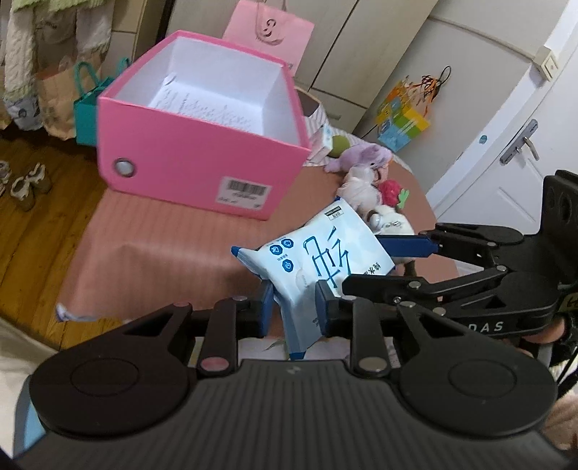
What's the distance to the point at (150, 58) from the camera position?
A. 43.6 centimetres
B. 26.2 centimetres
B.
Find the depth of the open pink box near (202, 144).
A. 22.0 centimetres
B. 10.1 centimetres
A.
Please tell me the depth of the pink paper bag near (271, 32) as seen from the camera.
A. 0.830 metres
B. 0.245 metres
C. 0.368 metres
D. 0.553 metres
A.
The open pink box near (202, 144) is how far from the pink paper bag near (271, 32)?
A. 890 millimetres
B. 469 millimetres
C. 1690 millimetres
A.
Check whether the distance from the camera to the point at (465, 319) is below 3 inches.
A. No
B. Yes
A.
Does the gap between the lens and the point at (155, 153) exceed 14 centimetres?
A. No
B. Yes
B.
